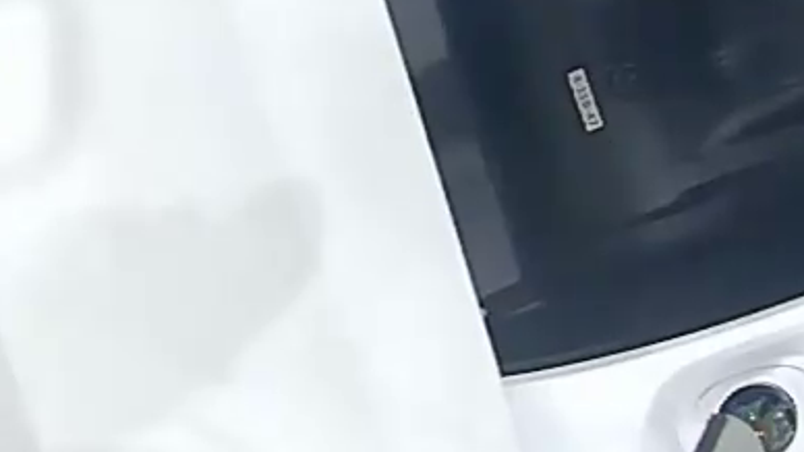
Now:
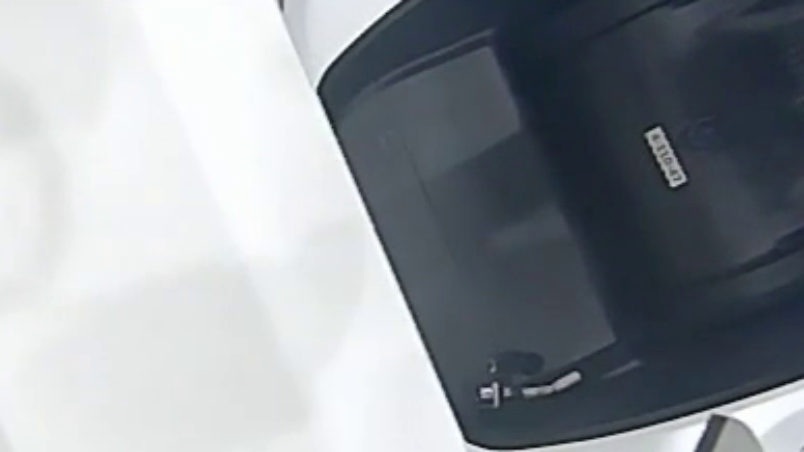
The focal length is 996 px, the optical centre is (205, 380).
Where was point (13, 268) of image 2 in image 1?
[18, 143]
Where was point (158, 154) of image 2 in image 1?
[196, 25]
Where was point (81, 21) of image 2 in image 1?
out of view
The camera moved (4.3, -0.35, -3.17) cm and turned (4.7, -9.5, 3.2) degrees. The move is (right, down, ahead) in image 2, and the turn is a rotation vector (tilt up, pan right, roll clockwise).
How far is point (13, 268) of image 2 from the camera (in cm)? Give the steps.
Match in image 1: (18, 143)
Lens distortion: small
Without the rotation = (18, 143) rotated by (-4.7, 9.5, -3.2) degrees = (177, 237)
Disparity in x = 177 − 13 = 164 px
Pixels from centre = 177 − 205 = -28 px
Depth = (focal length × move right − pixels from centre × move ahead) ÷ disparity = (996 × 4.3 − (-28) × (-3.17)) ÷ 164 = (4282.8 − 88.76) ÷ 164 = 4194.04 ÷ 164 = 25.6 cm
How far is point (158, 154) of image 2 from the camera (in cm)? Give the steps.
Match in image 1: (196, 25)
Lens distortion: small
Without the rotation = (196, 25) rotated by (-4.7, 9.5, -3.2) degrees = (343, 108)
Disparity in x = 343 − 158 = 185 px
Pixels from centre = 343 − 205 = 138 px
Depth = (focal length × move right − pixels from centre × move ahead) ÷ disparity = (996 × 4.3 − 138 × (-3.17)) ÷ 185 = (4282.8 − (-437.46)) ÷ 185 = 4720.26 ÷ 185 = 25.5 cm
